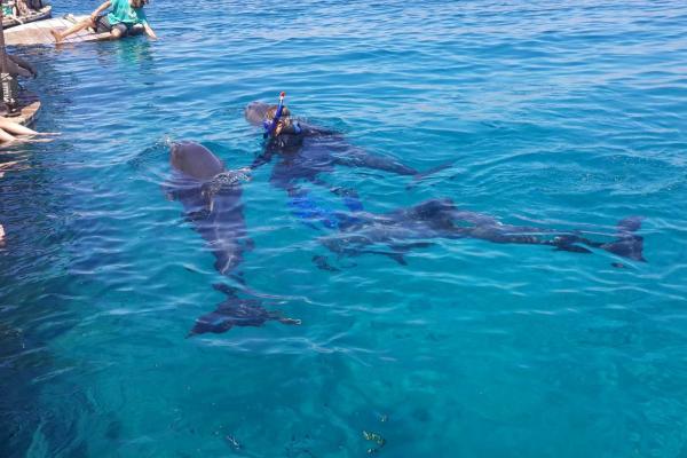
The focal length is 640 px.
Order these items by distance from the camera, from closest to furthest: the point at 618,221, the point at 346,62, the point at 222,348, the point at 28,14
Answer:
the point at 222,348
the point at 618,221
the point at 346,62
the point at 28,14

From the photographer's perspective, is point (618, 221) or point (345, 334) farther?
point (618, 221)

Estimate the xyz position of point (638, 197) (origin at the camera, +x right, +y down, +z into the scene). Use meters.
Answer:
(4.59, -0.49, 9.96)

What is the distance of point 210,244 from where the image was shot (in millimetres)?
9148

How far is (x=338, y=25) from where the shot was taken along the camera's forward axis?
2577 cm

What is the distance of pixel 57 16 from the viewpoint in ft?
104

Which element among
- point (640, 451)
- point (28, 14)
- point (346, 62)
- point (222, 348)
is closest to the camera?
point (640, 451)

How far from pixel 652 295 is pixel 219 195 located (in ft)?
21.2

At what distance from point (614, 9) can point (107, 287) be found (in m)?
23.8

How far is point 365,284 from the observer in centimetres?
809

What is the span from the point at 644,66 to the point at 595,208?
9821mm

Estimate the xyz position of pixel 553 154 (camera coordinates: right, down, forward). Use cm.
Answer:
(387, -138, 1178)

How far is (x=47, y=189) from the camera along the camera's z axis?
11.2 meters

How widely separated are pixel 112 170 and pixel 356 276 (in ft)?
20.0

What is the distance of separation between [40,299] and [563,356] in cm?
620

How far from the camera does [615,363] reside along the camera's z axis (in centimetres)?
656

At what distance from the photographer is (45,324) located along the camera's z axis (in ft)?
24.5

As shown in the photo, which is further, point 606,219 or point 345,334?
point 606,219

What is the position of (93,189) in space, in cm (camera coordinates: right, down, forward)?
(-440, -69, 1126)

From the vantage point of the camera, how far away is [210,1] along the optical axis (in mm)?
35281

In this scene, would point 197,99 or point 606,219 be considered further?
point 197,99

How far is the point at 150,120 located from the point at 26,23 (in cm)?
1521

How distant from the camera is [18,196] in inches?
430
